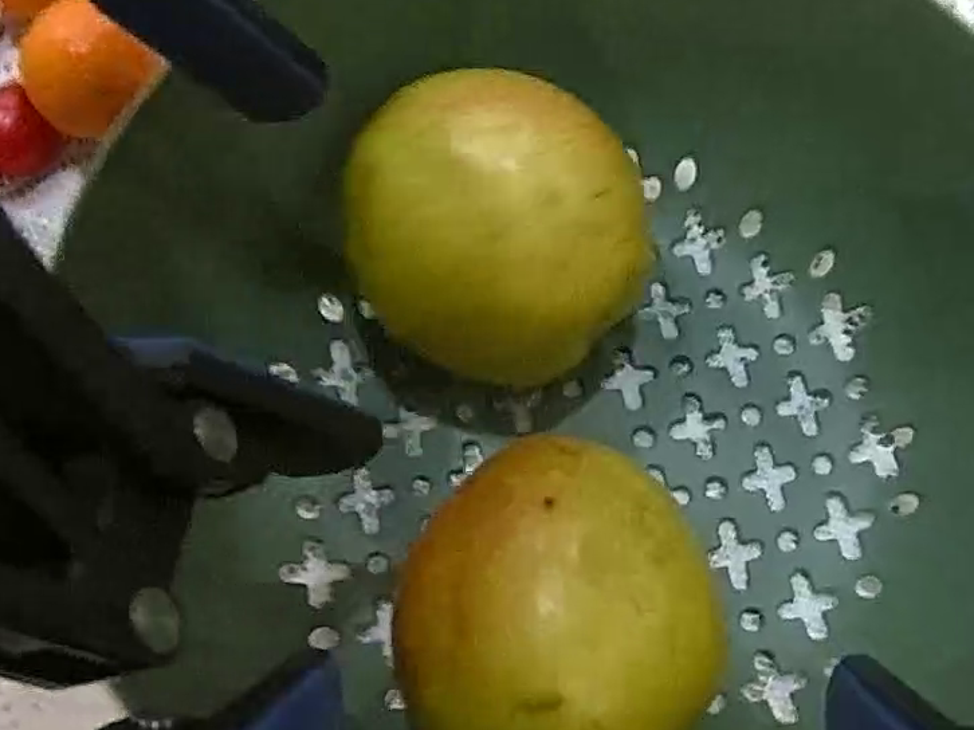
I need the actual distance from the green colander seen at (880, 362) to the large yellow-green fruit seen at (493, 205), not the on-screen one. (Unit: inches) 4.2 inches.
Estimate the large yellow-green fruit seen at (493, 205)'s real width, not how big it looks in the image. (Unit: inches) 2.5 inches.
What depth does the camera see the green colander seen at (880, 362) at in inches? 9.4 inches.
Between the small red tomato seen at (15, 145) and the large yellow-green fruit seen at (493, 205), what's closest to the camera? The large yellow-green fruit.
